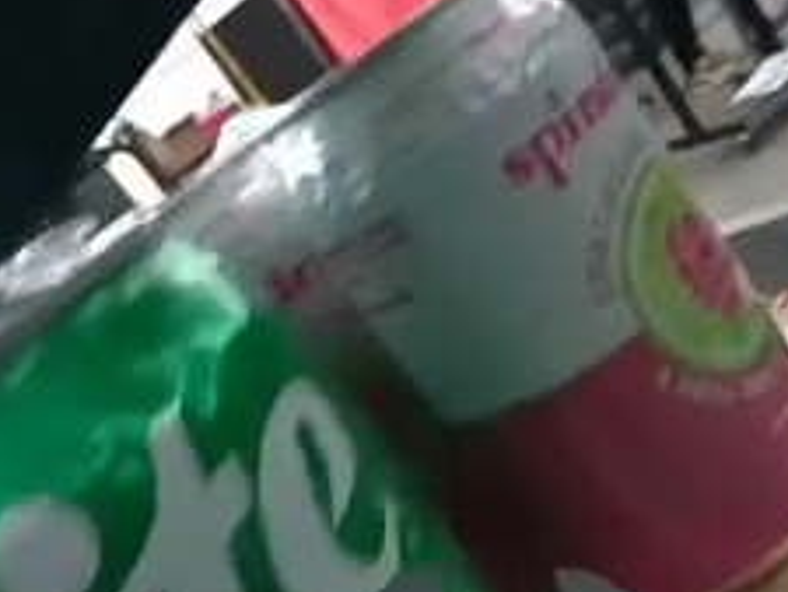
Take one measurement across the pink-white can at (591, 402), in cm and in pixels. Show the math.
Physical size ~ 11.5 cm
Opposite edges: (341, 73), (731, 586)
Size in the image = sqrt((731 - 341)**2 + (586 - 73)**2) = 644 px
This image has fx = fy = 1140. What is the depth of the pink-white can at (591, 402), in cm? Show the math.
Depth = focal length * physical size / size in the image = 1140 * 11.5 / 644 = 20.4 cm
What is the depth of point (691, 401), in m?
0.20
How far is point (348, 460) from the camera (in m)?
0.13
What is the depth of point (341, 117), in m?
0.19
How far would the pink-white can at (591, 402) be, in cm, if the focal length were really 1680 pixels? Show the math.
Depth = focal length * physical size / size in the image = 1680 * 11.5 / 644 = 30.0 cm
